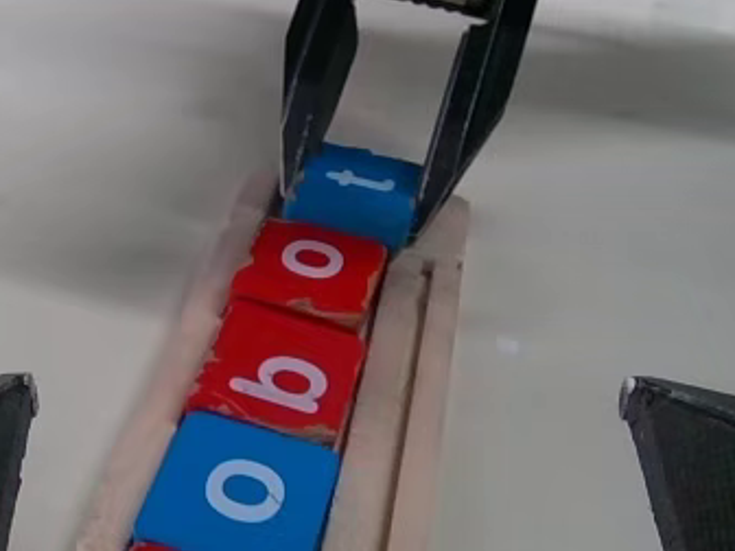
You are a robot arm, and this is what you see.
Where in the image do you see a wooden tray, and how far from the camera (in m)? (x=407, y=473), 0.173 metres
